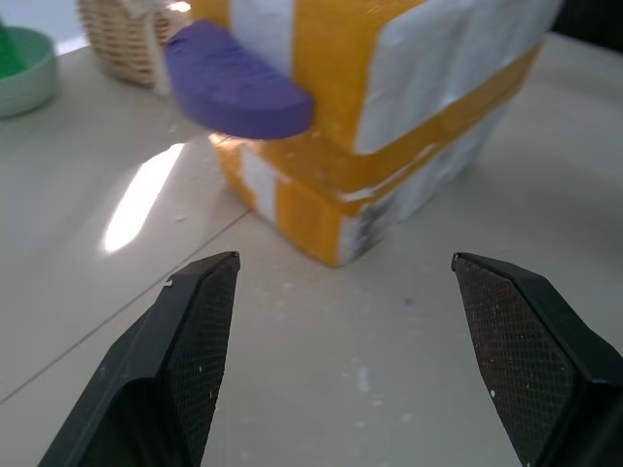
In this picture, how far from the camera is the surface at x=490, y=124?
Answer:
~34.1 centimeters
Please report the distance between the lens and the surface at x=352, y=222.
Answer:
~26.4 centimeters
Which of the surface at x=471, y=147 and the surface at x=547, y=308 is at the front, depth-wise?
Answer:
The surface at x=547, y=308
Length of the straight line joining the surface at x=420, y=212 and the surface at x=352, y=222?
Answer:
~11.3 centimeters
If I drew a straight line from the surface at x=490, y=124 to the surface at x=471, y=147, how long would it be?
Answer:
~2.5 centimeters
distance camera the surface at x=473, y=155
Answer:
~36.8 centimeters
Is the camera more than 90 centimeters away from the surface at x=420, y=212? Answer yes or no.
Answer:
No
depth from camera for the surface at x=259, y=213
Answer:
~34.6 centimeters
